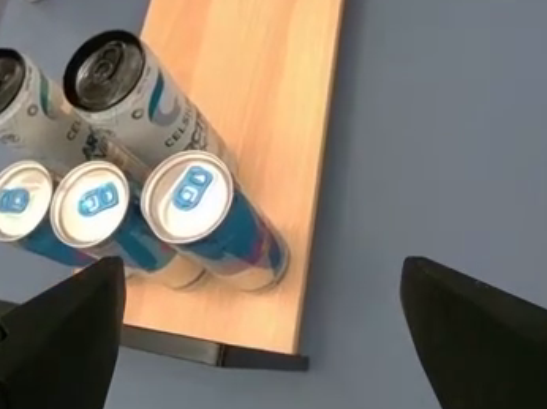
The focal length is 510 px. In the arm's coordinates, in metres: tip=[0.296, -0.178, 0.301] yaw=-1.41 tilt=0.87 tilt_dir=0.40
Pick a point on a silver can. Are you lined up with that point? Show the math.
Silver can: at (125, 97)
Spot straight below the gripper: (344, 402)
Error right in the image ≈ -0.086 m
Error up in the image ≈ 0.136 m
Image right, in the arm's axes = (cos(yaw), sin(yaw)) = (cos(-1.41), sin(-1.41)) = (0.160, -0.987)
Image up, in the arm's axes = (-sin(yaw), cos(yaw)) = (0.987, 0.160)
Move = error right · image right + error up · image up = -0.086 · (0.160, -0.987) + 0.136 · (0.987, 0.160) = (0.120, 0.107) m
Target = tip + move = (0.296, -0.178) + (0.120, 0.107) = (0.416, -0.071) m
Length of the move = √(0.120² + 0.107²) = 0.161 m
Lined up (within 0.02 m)? 0.161 ≥ 0.02, so no
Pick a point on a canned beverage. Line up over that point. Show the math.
Canned beverage: at (203, 217)
Spot straight below the gripper: (344, 402)
Error right in the image ≈ -0.050 m
Error up in the image ≈ 0.072 m
Image right, in the arm's axes = (cos(yaw), sin(yaw)) = (cos(-1.41), sin(-1.41)) = (0.160, -0.987)
Image up, in the arm's axes = (-sin(yaw), cos(yaw)) = (0.987, 0.160)
Move = error right · image right + error up · image up = -0.050 · (0.160, -0.987) + 0.072 · (0.987, 0.160) = (0.063, 0.061) m
Target = tip + move = (0.296, -0.178) + (0.063, 0.061) = (0.359, -0.117) m
Length of the move = √(0.063² + 0.061²) = 0.088 m
Lined up already (within 0.02 m)? 0.088 ≥ 0.02, so no
